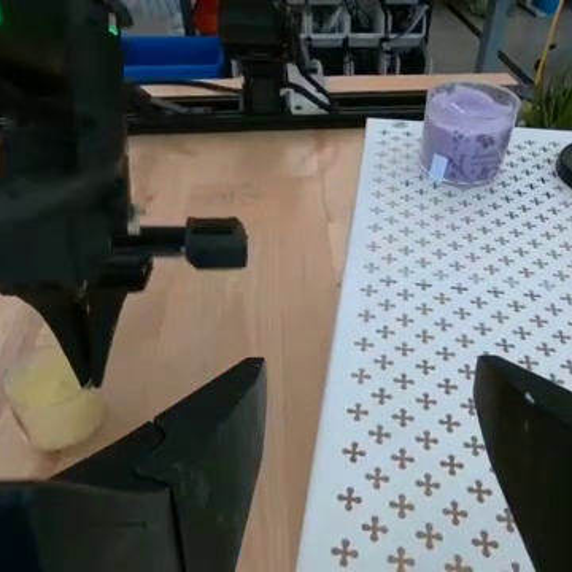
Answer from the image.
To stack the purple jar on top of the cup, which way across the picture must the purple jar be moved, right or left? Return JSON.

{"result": "left"}

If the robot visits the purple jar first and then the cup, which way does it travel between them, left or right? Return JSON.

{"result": "left"}

